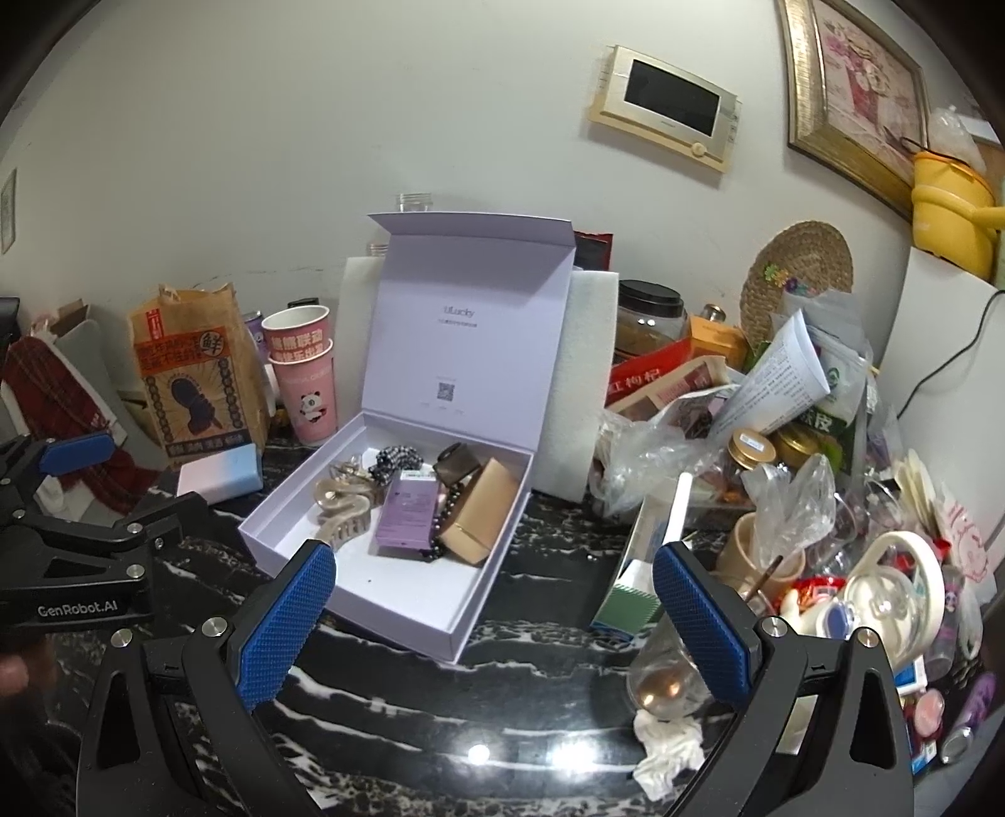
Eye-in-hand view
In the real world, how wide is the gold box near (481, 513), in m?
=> 0.048 m
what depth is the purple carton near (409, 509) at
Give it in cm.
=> 36.1 cm
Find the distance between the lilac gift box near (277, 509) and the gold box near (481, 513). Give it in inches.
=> 8.3 in
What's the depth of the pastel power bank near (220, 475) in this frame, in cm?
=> 38.4 cm
